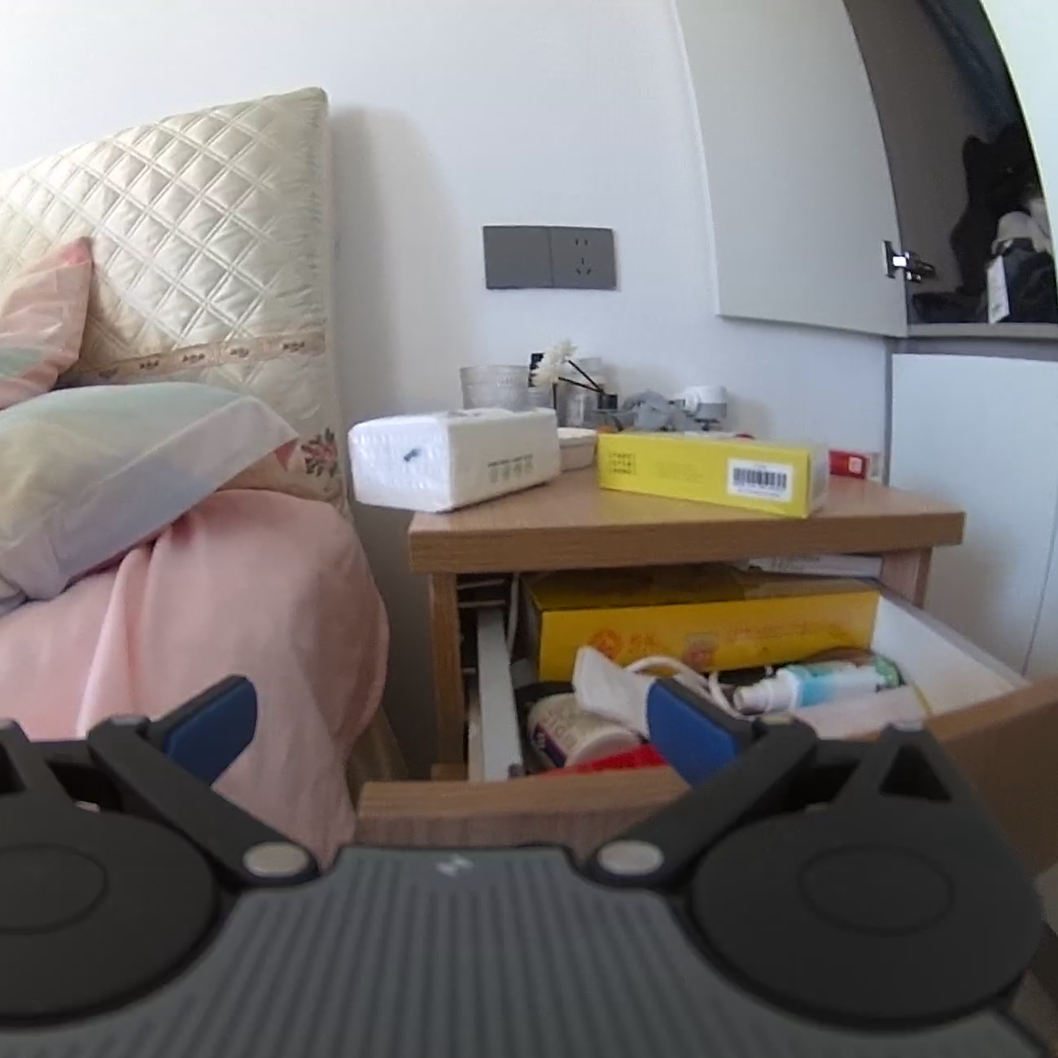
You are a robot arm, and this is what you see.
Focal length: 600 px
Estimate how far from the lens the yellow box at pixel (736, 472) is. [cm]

Approximately 35.1 cm.

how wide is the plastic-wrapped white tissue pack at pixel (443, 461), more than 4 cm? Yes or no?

Yes

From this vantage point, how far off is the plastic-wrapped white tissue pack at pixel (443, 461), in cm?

36.0 cm or so.

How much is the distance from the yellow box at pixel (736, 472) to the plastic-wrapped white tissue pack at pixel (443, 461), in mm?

185 mm

